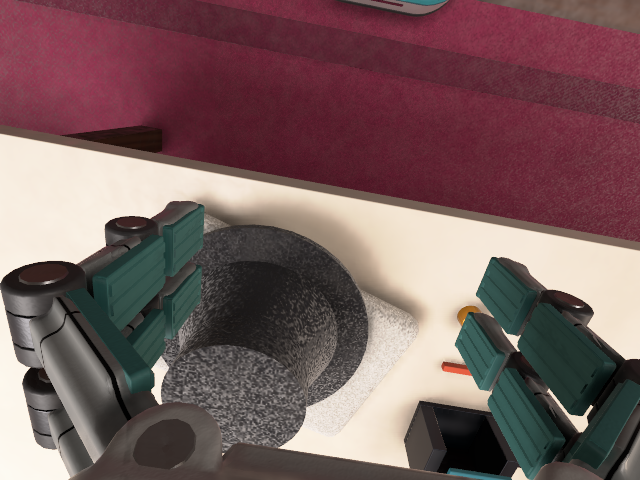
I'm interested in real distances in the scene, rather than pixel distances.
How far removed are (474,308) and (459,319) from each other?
3.2 centimetres

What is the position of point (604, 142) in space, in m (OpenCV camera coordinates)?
(1.016, -0.348, 1.195)

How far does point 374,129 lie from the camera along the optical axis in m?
1.206

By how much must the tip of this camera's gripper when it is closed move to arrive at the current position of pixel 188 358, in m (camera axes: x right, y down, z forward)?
(-0.161, 0.120, 0.241)

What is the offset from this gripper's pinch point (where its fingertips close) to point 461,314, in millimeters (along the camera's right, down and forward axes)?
(241, 114, 442)

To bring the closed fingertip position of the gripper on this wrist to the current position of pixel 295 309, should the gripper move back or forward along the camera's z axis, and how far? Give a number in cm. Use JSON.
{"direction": "forward", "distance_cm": 31.8}

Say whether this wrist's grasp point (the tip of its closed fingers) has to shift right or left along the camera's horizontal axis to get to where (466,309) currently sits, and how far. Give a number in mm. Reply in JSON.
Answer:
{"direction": "right", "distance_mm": 249}

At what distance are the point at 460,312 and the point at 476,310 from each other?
27 mm

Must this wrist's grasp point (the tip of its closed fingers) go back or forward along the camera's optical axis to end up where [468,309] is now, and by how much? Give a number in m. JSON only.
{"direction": "forward", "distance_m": 0.439}

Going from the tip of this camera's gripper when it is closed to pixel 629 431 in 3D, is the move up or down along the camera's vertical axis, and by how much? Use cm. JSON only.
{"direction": "down", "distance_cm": 2.0}

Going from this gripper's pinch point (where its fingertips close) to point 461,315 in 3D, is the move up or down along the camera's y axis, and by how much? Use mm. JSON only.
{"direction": "down", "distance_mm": 115}

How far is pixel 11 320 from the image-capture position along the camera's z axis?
0.235 ft

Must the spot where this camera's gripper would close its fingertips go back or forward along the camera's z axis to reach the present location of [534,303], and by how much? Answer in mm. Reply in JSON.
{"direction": "back", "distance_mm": 30}

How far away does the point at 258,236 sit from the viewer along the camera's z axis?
0.485 metres

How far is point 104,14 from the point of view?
3.587ft

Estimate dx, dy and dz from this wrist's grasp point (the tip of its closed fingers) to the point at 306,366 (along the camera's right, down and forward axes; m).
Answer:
(-0.026, 0.150, 0.296)

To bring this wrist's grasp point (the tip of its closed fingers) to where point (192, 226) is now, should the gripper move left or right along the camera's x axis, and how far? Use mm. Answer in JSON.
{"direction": "left", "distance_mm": 56}

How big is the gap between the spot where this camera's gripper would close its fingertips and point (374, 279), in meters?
0.445

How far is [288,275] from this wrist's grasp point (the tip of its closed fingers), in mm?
349
